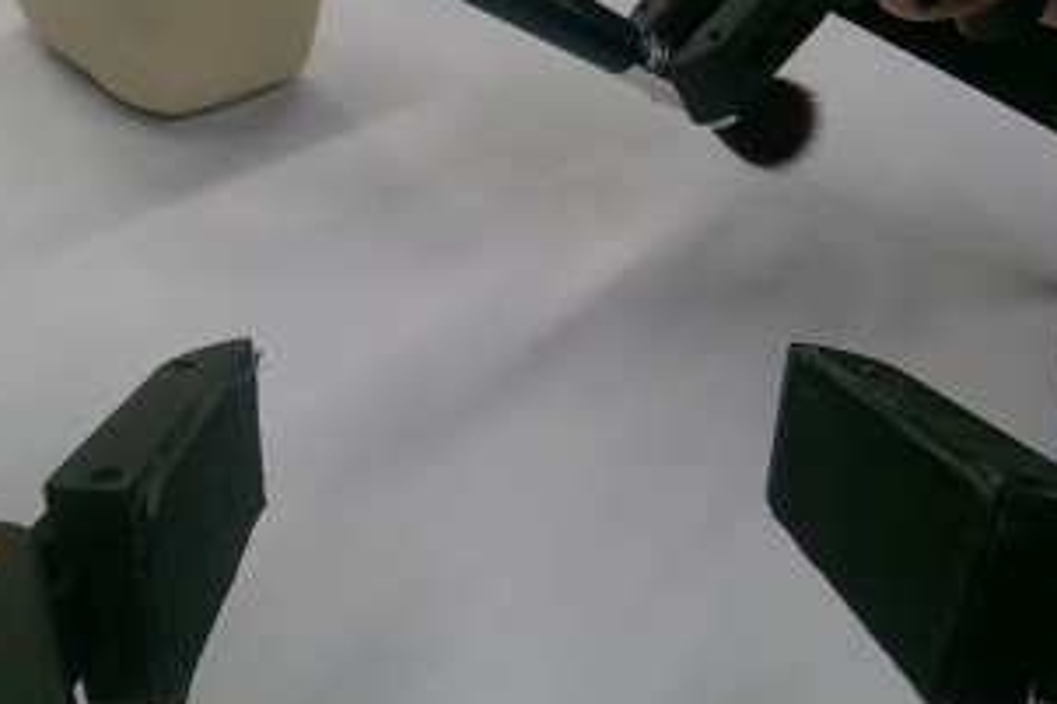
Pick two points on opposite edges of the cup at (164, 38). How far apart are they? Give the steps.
True size ≈ 9.0 cm
Edges: (40, 38), (313, 38)
Size in pixels = 313 - 40 = 273 px
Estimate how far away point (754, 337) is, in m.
0.270
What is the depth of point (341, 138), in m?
0.277
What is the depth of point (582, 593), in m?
0.186
